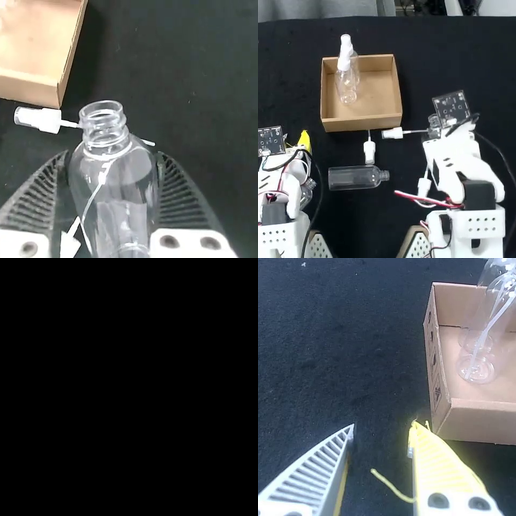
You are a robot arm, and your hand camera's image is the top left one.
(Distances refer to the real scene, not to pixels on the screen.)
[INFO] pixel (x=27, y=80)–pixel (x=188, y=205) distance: 16.6 cm.
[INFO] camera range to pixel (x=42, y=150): 23.5 cm.
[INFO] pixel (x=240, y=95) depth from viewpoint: 30.3 cm.
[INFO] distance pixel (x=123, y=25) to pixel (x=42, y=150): 18.4 cm.
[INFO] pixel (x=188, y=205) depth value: 9.4 cm.
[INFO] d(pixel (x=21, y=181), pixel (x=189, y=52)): 24.4 cm.
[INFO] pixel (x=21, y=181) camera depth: 22.3 cm.
